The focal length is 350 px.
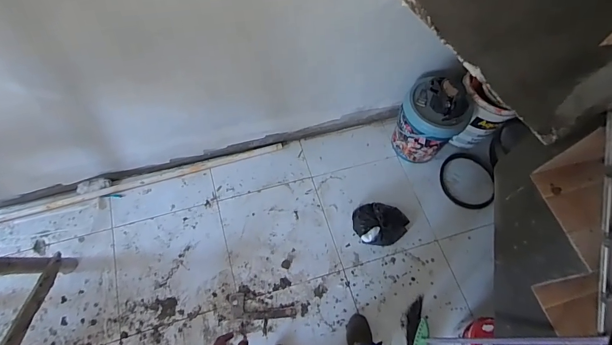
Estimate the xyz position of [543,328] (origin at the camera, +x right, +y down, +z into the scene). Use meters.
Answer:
(0.735, 0.482, 1.077)

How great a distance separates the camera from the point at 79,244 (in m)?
1.72

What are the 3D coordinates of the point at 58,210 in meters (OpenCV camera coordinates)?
(-1.291, 0.200, 1.810)

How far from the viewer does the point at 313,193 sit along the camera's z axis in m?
1.88

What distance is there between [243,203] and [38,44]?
3.500ft

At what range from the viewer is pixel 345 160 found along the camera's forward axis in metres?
1.99

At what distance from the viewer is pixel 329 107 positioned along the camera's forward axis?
1.91 metres

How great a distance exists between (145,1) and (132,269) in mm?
1191

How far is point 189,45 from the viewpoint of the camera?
1.50 m

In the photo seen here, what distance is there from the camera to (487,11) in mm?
338

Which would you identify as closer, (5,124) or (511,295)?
(511,295)

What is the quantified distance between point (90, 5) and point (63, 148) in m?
0.78

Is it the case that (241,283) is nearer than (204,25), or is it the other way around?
(204,25)

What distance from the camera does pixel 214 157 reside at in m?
1.91

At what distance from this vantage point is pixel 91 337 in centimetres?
156.7

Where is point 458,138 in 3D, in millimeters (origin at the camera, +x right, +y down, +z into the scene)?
(894, -196, 2034)

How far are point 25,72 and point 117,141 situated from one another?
49.5 centimetres

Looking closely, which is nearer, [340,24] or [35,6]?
[35,6]

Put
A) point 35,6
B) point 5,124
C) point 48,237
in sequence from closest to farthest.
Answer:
point 35,6
point 5,124
point 48,237

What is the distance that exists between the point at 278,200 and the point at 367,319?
0.73 meters

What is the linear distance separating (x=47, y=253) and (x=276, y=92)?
1380 mm

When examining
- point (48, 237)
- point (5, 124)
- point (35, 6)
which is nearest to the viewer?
point (35, 6)

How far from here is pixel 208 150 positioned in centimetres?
186.4
